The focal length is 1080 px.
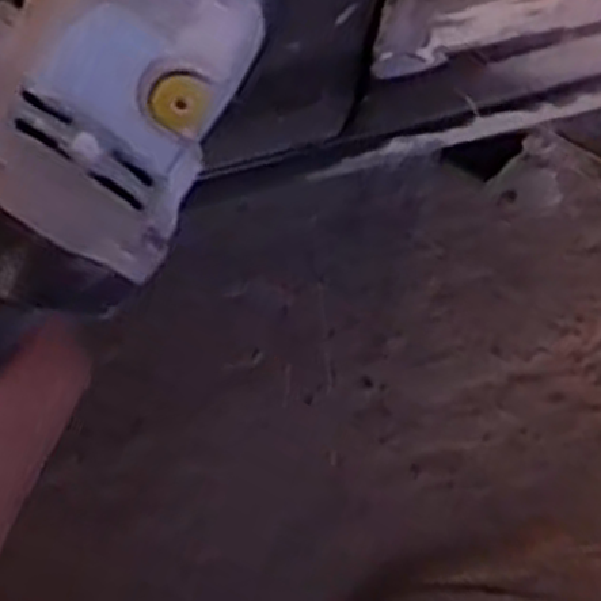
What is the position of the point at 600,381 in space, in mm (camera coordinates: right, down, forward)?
(217, 59, 773)

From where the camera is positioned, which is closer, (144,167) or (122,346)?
(144,167)

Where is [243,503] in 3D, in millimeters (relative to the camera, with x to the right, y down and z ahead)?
(-39, 141, 761)

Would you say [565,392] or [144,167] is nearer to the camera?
[144,167]

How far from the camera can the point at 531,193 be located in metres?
0.842

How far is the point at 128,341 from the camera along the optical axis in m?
0.814

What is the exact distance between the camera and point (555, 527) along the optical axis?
28.48 inches

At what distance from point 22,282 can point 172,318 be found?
0.554 metres

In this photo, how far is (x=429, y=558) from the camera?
2.367ft

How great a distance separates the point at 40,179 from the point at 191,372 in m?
0.556

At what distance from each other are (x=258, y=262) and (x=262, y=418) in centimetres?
12.3

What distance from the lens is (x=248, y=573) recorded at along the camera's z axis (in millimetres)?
737

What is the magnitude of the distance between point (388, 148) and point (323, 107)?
8.1cm

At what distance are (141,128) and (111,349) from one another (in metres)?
0.558

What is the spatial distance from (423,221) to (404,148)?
0.281m

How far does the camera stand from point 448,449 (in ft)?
2.483

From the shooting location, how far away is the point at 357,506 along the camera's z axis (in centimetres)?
74.2

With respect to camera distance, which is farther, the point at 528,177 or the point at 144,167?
the point at 528,177

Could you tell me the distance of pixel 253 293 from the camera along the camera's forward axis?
0.824 m

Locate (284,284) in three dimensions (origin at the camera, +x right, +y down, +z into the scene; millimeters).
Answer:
(-12, -13, 823)

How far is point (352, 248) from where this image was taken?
32.66 inches
